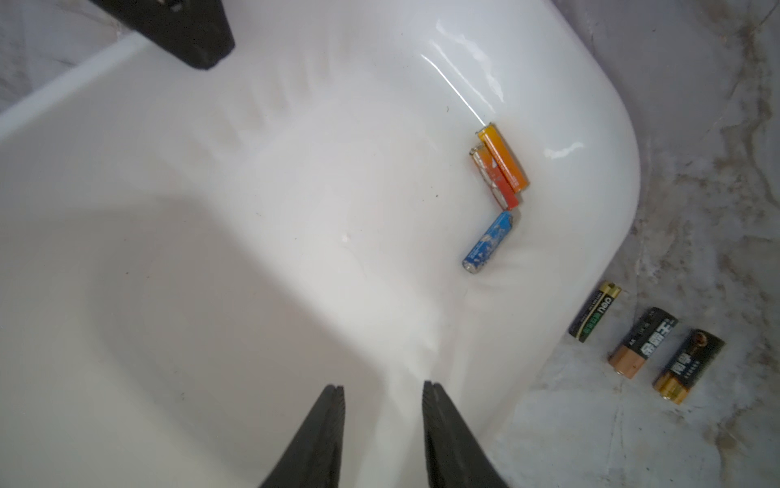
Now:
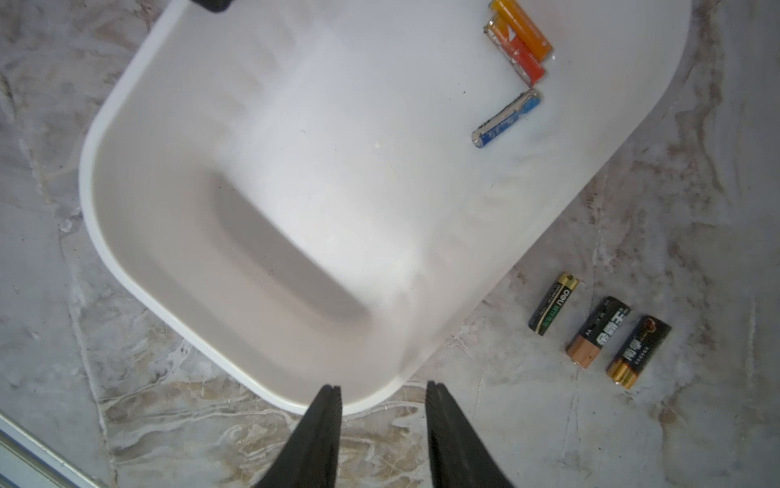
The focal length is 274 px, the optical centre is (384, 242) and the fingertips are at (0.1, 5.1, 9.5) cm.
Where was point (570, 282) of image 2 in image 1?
[612, 290]
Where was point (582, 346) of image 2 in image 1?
[626, 356]
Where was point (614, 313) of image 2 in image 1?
[660, 323]
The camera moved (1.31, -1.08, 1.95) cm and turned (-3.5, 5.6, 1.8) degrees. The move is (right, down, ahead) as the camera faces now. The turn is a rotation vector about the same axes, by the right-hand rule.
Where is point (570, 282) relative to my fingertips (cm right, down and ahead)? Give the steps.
In image 1: (612, 290)
Lens distortion: small
Without the rotation = (612, 290) rotated by (3.5, -5.6, -1.8) degrees = (569, 264)
Disparity in y = 264 - 282 = -18 px
Pixels from centre = 264 - 242 = 22 px
Depth = (focal length · move down - pixels from centre · move ahead) / disparity = (274 · (-1.08) - 22 · 1.95) / (-18) = (-295.92 - 42.9) / (-18) = -338.82 / (-18) = 18.8 cm
Right of the camera ≈ 12.8 cm
Down from the camera ≈ 2.5 cm
Offset = (right, down, depth) - fingertips = (12.8, 2.5, 18.8) - (0.1, 5.1, 9.5) = (12.7, -2.6, 9.3) cm
Is that point where the fingertips would close? no
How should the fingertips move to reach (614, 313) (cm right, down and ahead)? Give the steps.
In image 1: (660, 323)
Lens distortion: small
Without the rotation = (660, 323) rotated by (3.5, -5.6, -1.8) degrees = (609, 292)
Disparity in y = 292 - 313 = -21 px
Pixels from centre = 292 - 242 = 50 px
Depth = (focal length · move down - pixels from centre · move ahead) / disparity = (274 · (-1.08) - 50 · 1.95) / (-21) = (-295.92 - 97.5) / (-21) = -393.42 / (-21) = 18.7 cm
Right of the camera ≈ 15.8 cm
Down from the camera ≈ 4.5 cm
Offset = (right, down, depth) - fingertips = (15.8, 4.5, 18.7) - (0.1, 5.1, 9.5) = (15.7, -0.6, 9.2) cm
Is that point where the fingertips would close? no
